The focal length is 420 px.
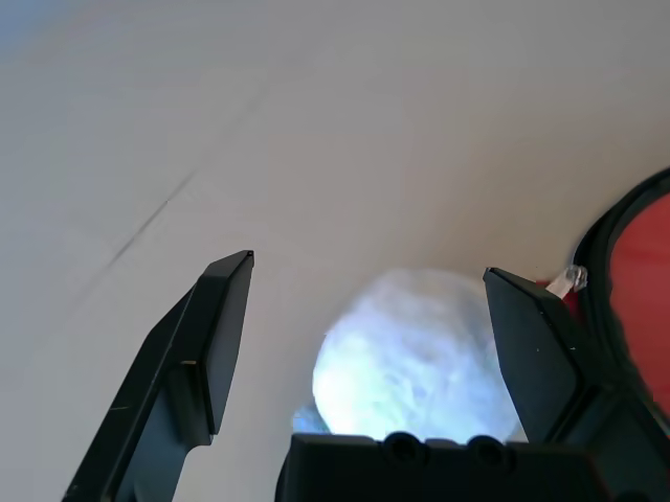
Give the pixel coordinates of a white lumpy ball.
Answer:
[414, 350]

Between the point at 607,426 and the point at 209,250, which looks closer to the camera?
the point at 607,426

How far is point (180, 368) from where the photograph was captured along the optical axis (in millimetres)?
76

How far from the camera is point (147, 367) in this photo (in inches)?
2.96

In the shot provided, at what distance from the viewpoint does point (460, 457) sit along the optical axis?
5.9 centimetres

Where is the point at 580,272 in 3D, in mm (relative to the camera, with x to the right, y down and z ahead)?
(121, 10, 202)

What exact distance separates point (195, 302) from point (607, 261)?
0.648ft

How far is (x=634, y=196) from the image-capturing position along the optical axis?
20.9cm

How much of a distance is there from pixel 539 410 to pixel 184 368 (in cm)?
7.6

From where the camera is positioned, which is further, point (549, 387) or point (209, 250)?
point (209, 250)

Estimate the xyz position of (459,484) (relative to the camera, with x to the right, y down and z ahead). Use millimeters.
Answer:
(17, 31, 55)

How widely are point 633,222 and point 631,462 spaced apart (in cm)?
17.5

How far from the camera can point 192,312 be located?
0.293 ft

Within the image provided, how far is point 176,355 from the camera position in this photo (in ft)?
0.257

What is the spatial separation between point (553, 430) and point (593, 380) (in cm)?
1.6

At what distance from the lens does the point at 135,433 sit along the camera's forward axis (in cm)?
6.4

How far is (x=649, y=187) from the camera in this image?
0.681 ft
